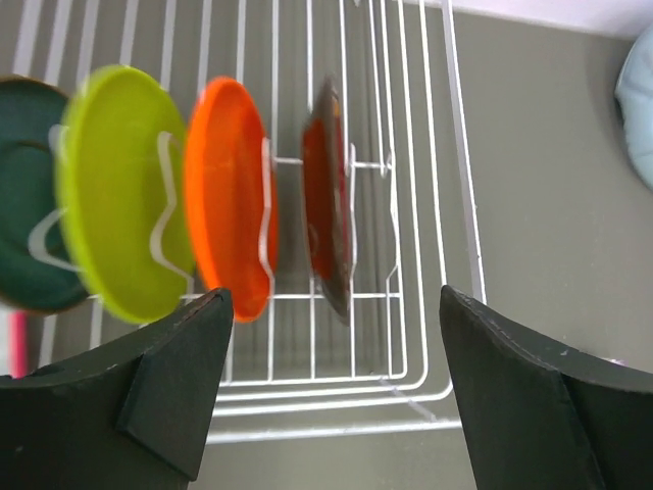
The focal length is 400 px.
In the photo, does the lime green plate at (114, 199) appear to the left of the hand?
Yes

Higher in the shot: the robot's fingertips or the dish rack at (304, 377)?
The robot's fingertips

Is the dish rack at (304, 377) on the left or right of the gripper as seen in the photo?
Left

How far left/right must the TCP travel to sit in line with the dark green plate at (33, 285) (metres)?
Left 0.166 m

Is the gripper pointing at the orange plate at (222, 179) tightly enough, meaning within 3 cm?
No

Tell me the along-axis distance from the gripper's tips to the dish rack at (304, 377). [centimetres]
4.0 cm

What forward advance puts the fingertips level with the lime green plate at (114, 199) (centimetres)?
6.6 cm

